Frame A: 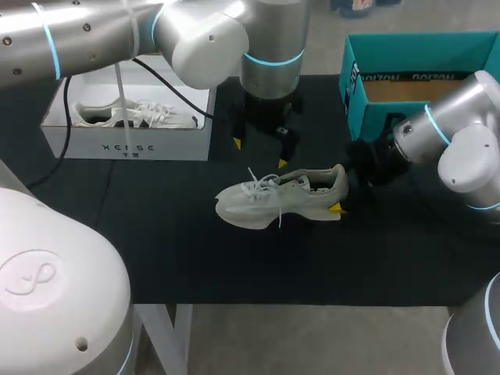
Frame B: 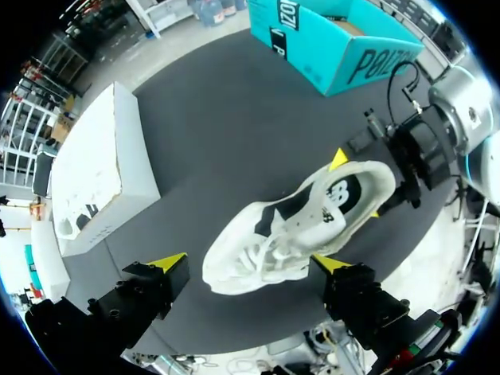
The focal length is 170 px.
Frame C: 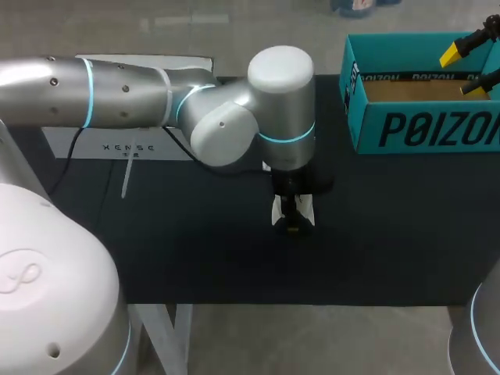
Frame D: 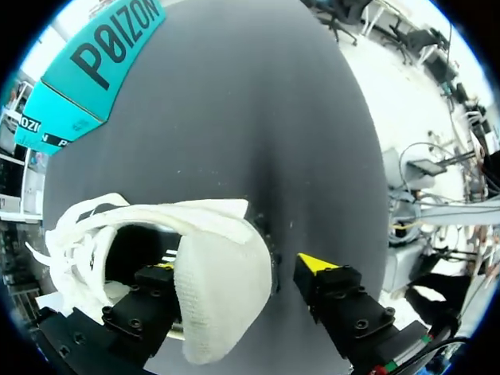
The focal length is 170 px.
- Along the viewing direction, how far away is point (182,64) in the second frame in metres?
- 0.320m
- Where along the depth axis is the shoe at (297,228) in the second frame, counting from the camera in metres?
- 0.163m
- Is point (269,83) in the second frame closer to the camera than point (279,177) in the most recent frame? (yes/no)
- no
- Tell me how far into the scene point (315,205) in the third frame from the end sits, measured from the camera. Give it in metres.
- 0.162m
